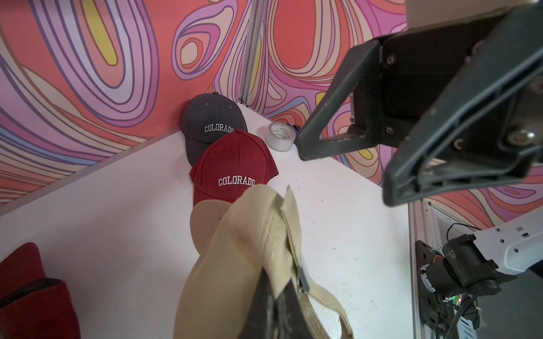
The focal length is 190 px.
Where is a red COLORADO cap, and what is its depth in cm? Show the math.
Position in the image: (234, 165)
Opposite edges: (194, 188), (267, 147)
Size in the image = sqrt((267 - 194)^2 + (188 - 147)^2) = 84 px
Physical size: about 18.9 cm
Distance = focal length * physical size / size in the image = 190 * 18.9 / 84 = 42.7 cm
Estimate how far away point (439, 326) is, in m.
0.372
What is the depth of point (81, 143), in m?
0.401
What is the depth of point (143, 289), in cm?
29.8
